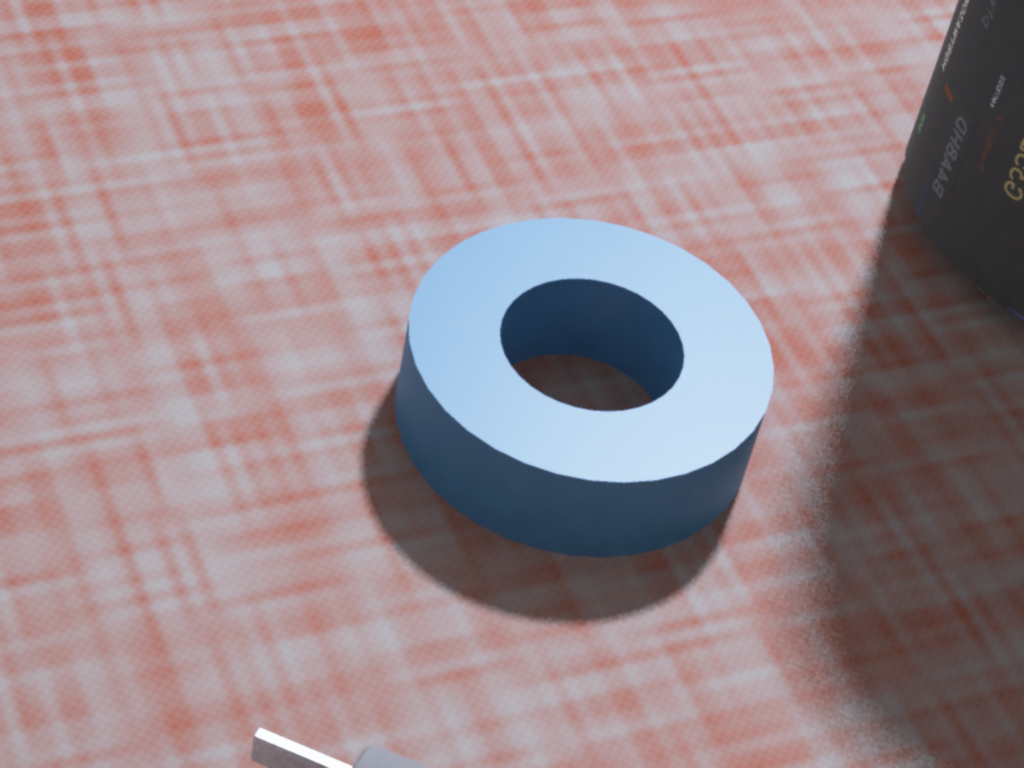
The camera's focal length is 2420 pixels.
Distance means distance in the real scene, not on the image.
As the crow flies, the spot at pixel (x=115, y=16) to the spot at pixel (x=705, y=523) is 17 centimetres.
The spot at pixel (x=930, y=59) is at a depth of 52 centimetres.
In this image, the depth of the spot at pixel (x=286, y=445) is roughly 41 centimetres.
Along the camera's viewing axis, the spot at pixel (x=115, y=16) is 49 centimetres out.
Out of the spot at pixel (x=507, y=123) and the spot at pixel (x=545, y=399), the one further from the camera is the spot at pixel (x=507, y=123).
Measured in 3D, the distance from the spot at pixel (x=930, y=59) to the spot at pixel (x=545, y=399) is 16 centimetres.
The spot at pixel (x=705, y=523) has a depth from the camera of 41 centimetres.
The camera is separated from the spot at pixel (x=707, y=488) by 40 centimetres.
